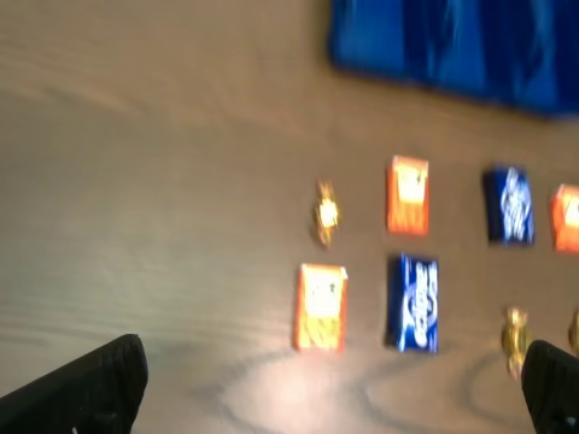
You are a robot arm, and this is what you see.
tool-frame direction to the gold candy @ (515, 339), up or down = down
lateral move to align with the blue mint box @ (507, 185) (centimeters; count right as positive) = +16
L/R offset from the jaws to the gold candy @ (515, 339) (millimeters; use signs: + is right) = +167
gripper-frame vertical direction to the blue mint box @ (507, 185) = down
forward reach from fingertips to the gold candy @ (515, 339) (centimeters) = 22
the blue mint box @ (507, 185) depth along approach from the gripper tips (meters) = 0.31
